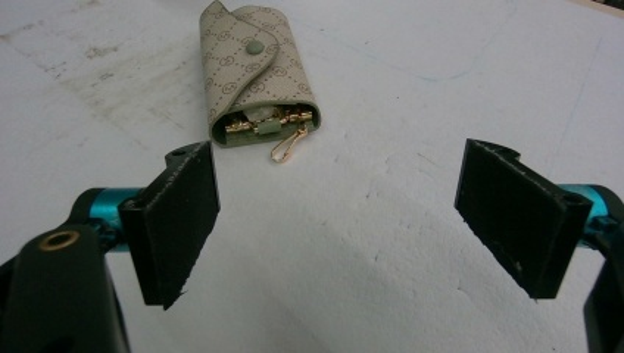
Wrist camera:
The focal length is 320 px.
Input: How far does the camera sit from pixel x=512, y=211? Give it in mm. Format: JSON
Output: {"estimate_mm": 85}
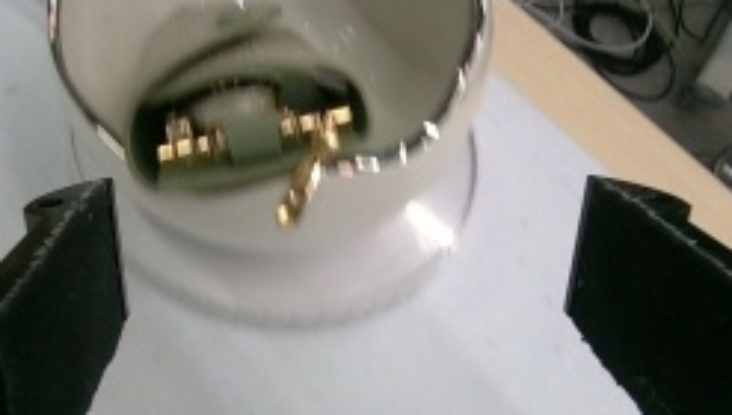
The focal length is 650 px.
Input: How far does the camera sit from pixel x=158, y=253? Give it in mm. Format: JSON
Output: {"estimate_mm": 214}
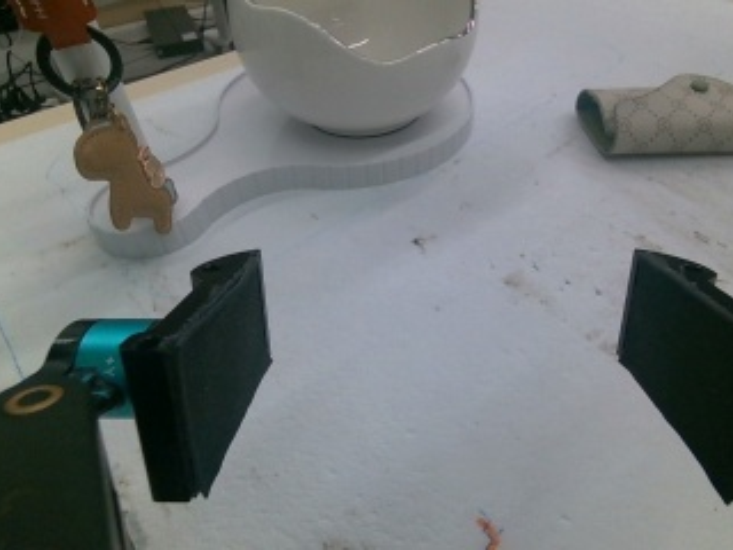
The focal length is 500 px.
Input: How far does the camera sit from pixel x=548, y=30? Give it in mm. Format: JSON
Output: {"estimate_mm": 479}
